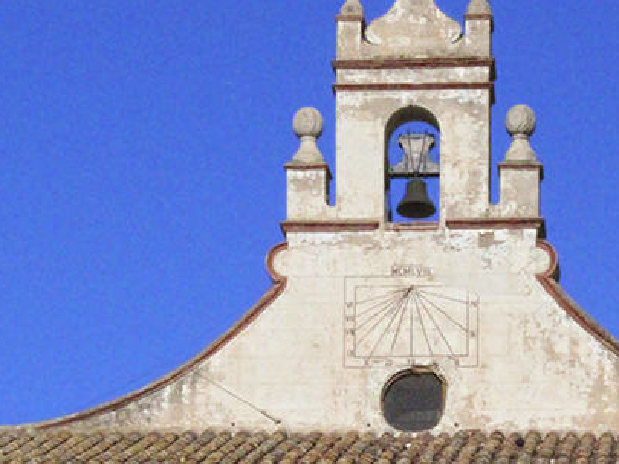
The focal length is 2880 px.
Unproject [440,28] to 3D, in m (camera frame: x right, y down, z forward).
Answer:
(1.73, -2.69, 38.03)

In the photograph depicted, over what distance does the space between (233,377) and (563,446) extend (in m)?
4.43

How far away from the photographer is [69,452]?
3657 cm

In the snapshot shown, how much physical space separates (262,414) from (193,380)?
1.02m

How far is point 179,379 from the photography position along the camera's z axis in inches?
1467

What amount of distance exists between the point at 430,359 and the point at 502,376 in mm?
946

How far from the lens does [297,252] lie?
123ft

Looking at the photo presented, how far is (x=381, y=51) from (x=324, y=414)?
4885mm

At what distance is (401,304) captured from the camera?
122ft

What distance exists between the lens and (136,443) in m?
36.7

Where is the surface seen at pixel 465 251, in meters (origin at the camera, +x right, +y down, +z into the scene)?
(2.01, 0.25, 37.18)

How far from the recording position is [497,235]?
37.1 m

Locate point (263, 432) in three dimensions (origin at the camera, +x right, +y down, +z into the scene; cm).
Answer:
(-59, 258, 3694)

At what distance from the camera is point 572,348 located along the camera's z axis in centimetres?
3674

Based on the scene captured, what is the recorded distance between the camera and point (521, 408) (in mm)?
36638

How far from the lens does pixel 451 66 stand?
124 ft

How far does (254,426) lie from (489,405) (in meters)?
3.04

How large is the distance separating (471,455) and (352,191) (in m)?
4.06
